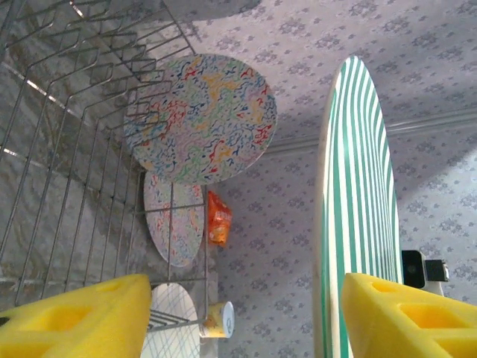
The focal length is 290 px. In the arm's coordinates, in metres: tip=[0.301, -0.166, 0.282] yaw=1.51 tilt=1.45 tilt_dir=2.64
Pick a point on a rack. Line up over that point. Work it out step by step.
Rack: pixel (82, 149)
Spot straight below the gripper: (246, 289)
Error right in the image: about 0.118 m (measured in the arm's xy plane; from this camera angle, the point appears left of the landing spot)
Error up in the image: about 0.241 m
Image right, in the arm's axes = (cos(yaw), sin(yaw)) = (cos(1.51), sin(1.51)) = (0.061, 0.998)
Image up, in the arm's axes = (-sin(yaw), cos(yaw)) = (-0.998, 0.061)
Move = error right * image right + error up * image up = 0.118 * (0.061, 0.998) + 0.241 * (-0.998, 0.061) = (-0.233, 0.132) m
Target = tip + move = (0.301, -0.166) + (-0.233, 0.132) = (0.068, -0.034) m
Distance to move = sqrt((-0.233)^2 + 0.132^2) = 0.268 m
Lined up before moving (within 0.02 m)? 0.268 >= 0.02, so no
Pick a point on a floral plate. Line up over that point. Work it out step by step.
Floral plate: pixel (200, 118)
Spot straight below the gripper: (246, 289)
Error right in the image: about 0.196 m (measured in the arm's xy plane; from this camera angle, the point appears left of the landing spot)
Error up in the image: about 0.350 m
Image right, in the arm's axes = (cos(yaw), sin(yaw)) = (cos(1.51), sin(1.51)) = (0.061, 0.998)
Image up, in the arm's axes = (-sin(yaw), cos(yaw)) = (-0.998, 0.061)
Move = error right * image right + error up * image up = 0.196 * (0.061, 0.998) + 0.350 * (-0.998, 0.061) = (-0.337, 0.217) m
Target = tip + move = (0.301, -0.166) + (-0.337, 0.217) = (-0.036, 0.051) m
Distance to move = sqrt((-0.337)^2 + 0.217^2) = 0.401 m
Lined up before moving (within 0.02 m)? 0.401 >= 0.02, so no
